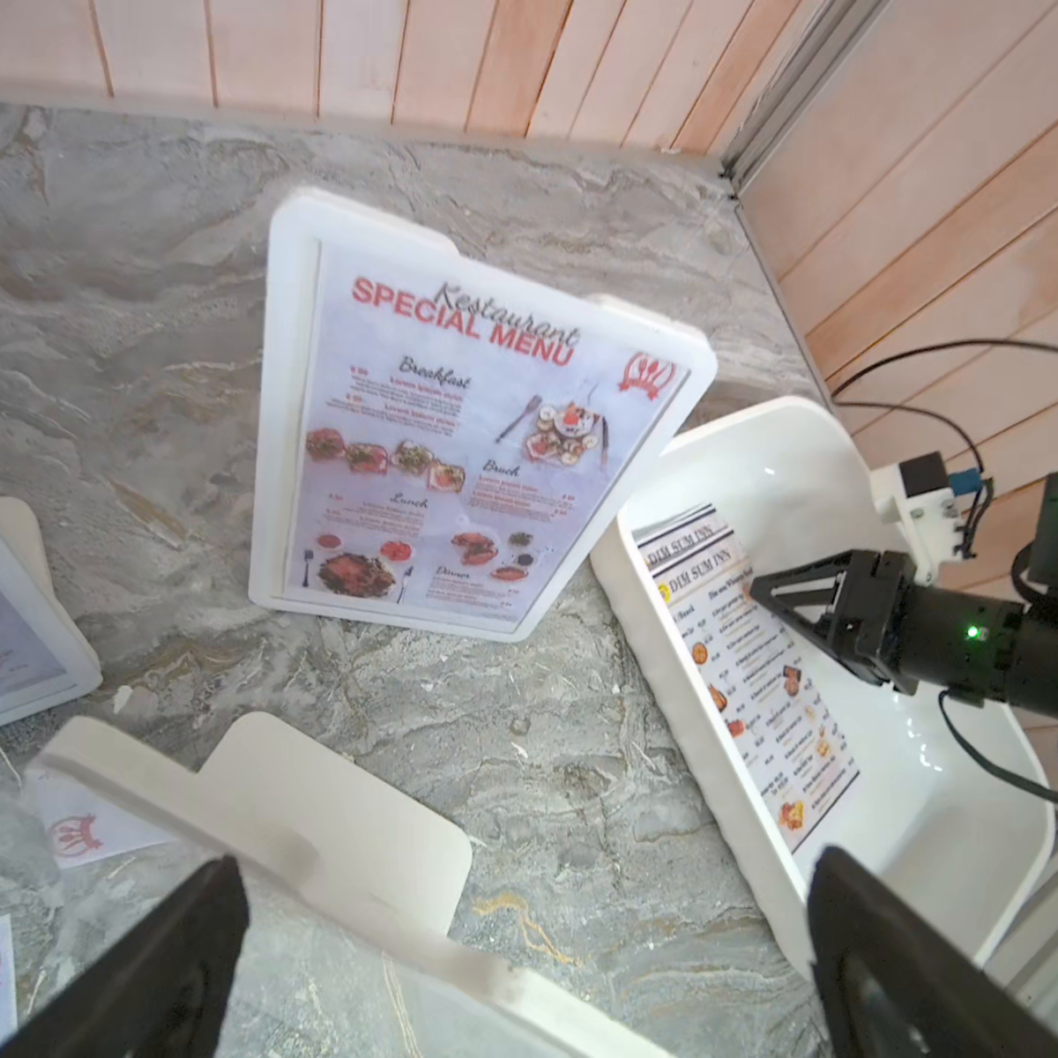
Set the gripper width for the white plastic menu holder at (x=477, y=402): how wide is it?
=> approximately 16.2 centimeters
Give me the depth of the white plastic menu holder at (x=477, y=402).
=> approximately 23.6 centimeters
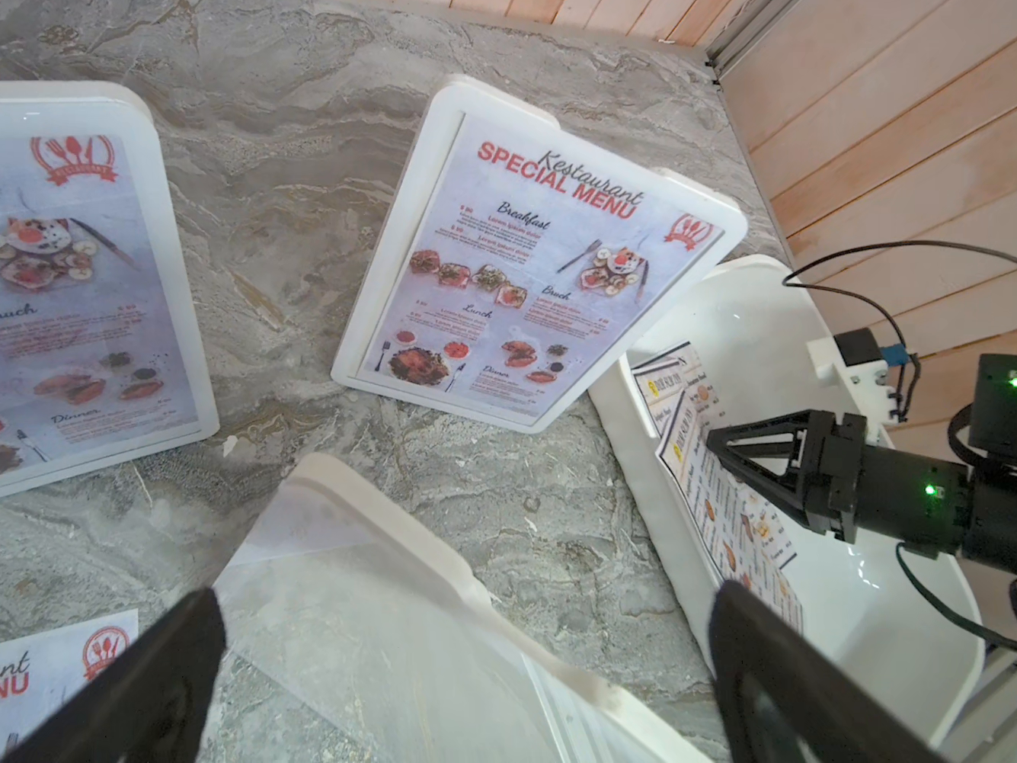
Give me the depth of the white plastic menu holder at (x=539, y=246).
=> approximately 26.3 centimeters
